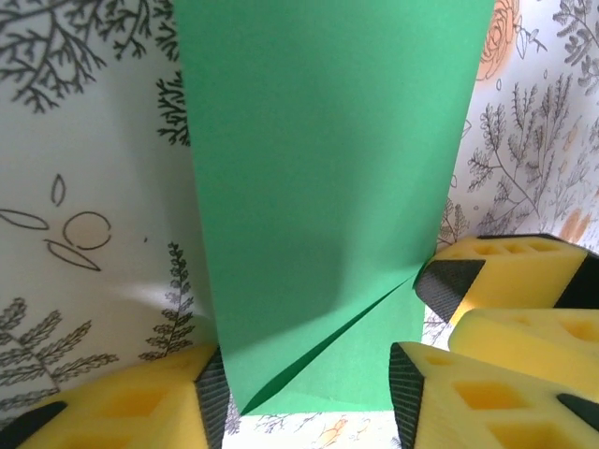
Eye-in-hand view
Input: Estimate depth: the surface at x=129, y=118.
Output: ~2.4in
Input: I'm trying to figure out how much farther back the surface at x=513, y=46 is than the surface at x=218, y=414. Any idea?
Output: ~1.5in
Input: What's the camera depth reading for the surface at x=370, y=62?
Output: ~3.2in
